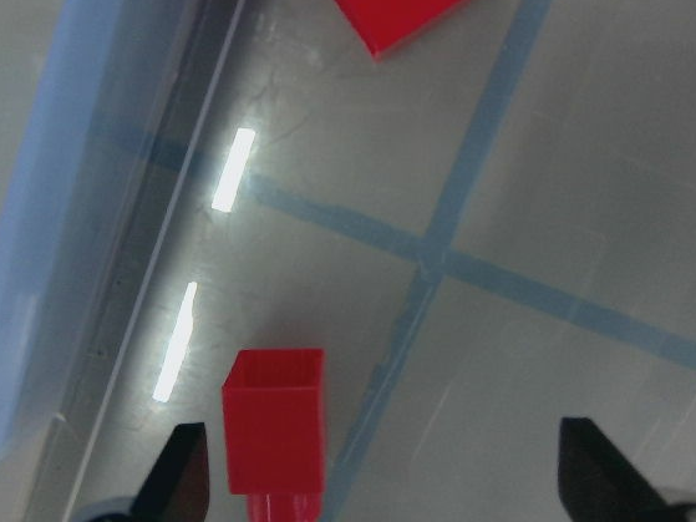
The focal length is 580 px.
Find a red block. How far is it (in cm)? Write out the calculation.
Position in the image: (274, 416)
Edges: (226, 436), (324, 435)
Size in pixels = sqrt((324 - 226)^2 + (436 - 435)^2) = 98 px
Physical size ≈ 3.0 cm
Depth = focal length * physical size / size in pixels = 580 * 3.0 / 98 = 17.8 cm
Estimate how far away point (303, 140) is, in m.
0.200
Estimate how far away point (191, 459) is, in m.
0.130
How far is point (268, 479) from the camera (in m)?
0.180
